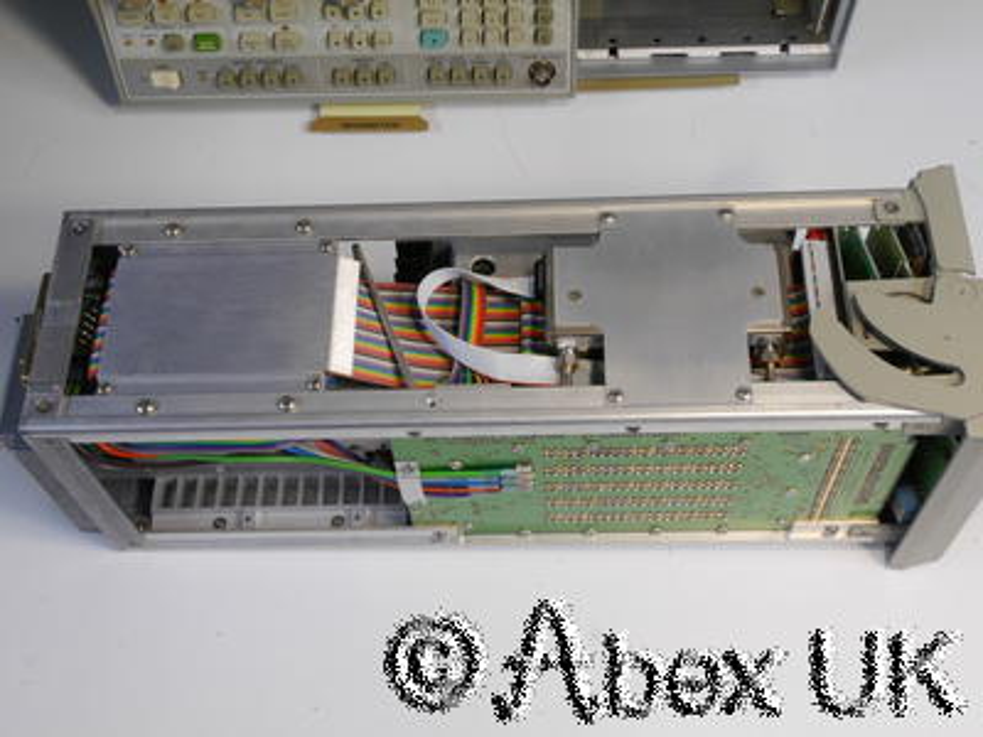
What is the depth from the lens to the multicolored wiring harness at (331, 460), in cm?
52.0
